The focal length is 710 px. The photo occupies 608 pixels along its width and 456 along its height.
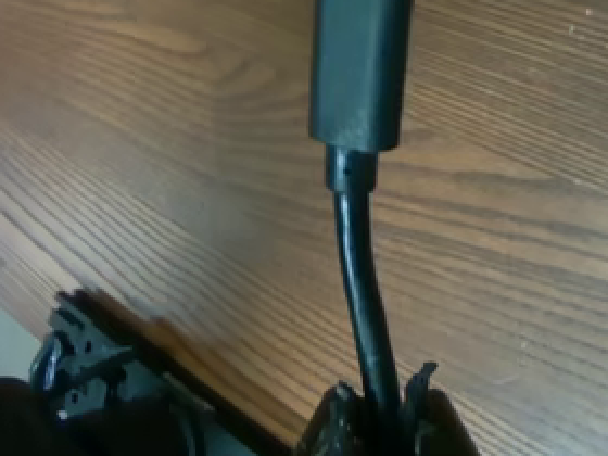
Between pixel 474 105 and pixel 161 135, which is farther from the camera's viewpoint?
pixel 161 135

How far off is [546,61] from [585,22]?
26mm

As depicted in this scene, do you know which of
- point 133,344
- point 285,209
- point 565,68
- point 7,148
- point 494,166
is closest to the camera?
point 565,68

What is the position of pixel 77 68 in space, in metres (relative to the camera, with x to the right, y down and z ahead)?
(-0.171, -0.123, 0.560)

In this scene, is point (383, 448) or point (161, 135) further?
point (161, 135)

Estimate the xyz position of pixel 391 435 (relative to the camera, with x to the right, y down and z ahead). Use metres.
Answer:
(0.011, 0.024, 0.083)

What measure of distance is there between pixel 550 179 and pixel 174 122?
0.875 ft

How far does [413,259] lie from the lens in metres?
0.373

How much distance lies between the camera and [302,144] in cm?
41.9

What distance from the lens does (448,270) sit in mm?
361

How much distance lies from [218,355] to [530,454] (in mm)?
210

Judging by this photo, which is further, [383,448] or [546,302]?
[546,302]

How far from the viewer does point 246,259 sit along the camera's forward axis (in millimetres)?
450

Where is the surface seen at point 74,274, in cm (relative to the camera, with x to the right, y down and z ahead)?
(-16.8, 3.3, 56.1)

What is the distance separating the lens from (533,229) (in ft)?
1.083

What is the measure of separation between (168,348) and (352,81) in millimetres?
436

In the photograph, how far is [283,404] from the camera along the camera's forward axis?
0.433 meters

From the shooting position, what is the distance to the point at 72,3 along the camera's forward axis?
1.844 ft

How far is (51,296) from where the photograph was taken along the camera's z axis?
58.1 centimetres

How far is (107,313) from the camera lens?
0.537 metres

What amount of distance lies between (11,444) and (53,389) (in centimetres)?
17.9

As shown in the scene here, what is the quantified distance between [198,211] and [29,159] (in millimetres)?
200

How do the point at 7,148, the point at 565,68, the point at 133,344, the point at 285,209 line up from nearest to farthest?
the point at 565,68
the point at 285,209
the point at 133,344
the point at 7,148
